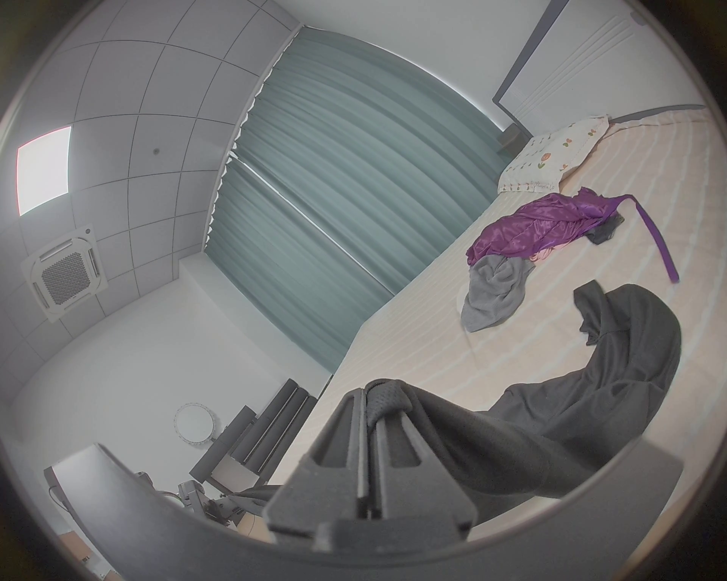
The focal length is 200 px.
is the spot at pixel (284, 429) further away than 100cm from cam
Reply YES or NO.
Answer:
YES
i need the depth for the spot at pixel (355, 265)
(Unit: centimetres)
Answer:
192.7cm, roughly.
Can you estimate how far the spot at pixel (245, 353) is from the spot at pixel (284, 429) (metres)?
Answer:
Just about 1.156m.
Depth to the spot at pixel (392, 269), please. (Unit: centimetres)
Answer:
Depth: 183.1cm.
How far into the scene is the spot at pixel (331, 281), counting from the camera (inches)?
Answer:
The depth is 82.6in.
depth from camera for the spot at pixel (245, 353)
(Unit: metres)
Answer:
That's 2.403m.
